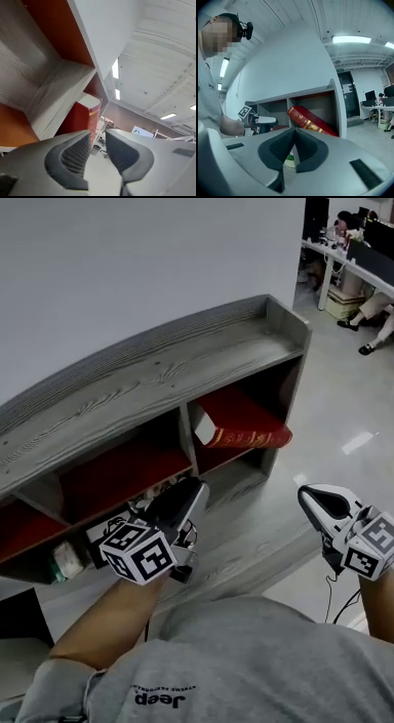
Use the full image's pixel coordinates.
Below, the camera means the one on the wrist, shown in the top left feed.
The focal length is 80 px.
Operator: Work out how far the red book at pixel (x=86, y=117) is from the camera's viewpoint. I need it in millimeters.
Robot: The depth is 165 millimeters.
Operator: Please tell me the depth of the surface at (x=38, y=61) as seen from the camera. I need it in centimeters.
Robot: It's 16.1 centimeters away.
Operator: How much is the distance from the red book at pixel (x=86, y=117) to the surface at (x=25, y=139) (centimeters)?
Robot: 12.6 centimeters
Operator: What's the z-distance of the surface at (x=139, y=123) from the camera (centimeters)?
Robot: Approximately 440.6 centimeters.
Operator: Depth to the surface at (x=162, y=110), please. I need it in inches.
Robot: Roughly 126.2 inches from the viewpoint.
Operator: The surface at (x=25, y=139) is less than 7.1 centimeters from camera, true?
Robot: no
